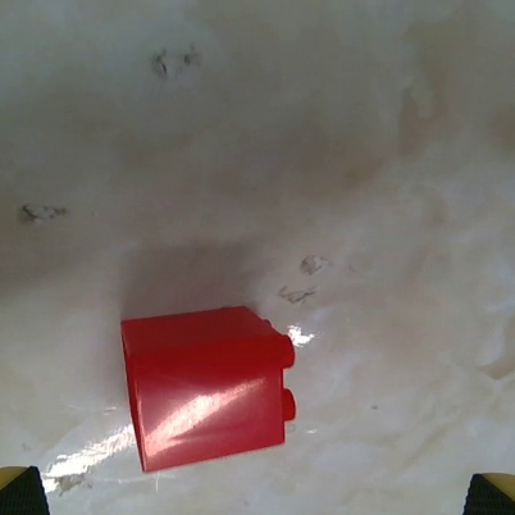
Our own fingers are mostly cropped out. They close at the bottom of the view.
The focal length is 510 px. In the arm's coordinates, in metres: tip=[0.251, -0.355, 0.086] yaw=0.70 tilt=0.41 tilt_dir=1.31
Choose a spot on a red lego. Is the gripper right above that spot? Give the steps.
Red lego: at (210, 397)
Where the gripper would land: (207, 418)
Offset right in the image ≈ 0.001 m
Offset up in the image ≈ 0.006 m
Image right, in the arm's axes = (cos(yaw), sin(yaw)) = (cos(0.70), sin(0.70)) = (0.765, 0.644)
Image up, in the arm's axes = (-sin(yaw), cos(yaw)) = (-0.644, 0.765)
Move = offset right * image right + offset up * image up = 0.001 * (0.765, 0.644) + 0.006 * (-0.644, 0.765) = (-0.003, 0.005) m
New position = tip + move = (0.251, -0.355) + (-0.003, 0.005) = (0.248, -0.350) m
Length of the move = sqrt((-0.003)^2 + 0.005^2) = 0.006 m
Lined up (within 0.02 m)? 0.006 < 0.02, so yes
